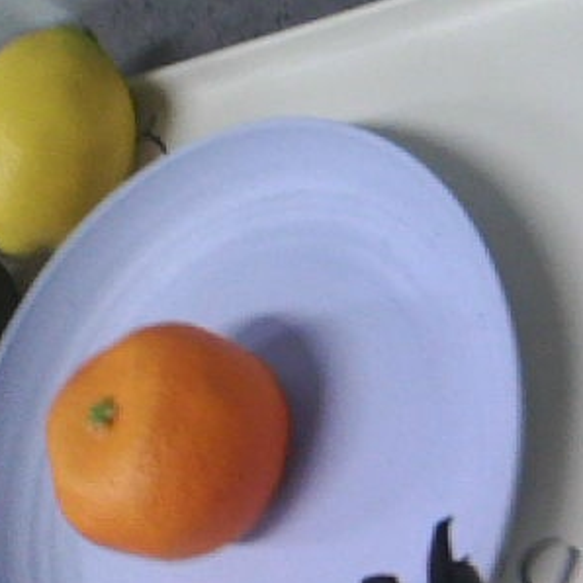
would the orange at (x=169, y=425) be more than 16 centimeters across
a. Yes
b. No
b. No
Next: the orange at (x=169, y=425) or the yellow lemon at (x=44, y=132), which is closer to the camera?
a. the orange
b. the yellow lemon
a. the orange
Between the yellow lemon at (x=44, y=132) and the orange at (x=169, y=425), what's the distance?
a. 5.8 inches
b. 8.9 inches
a. 5.8 inches
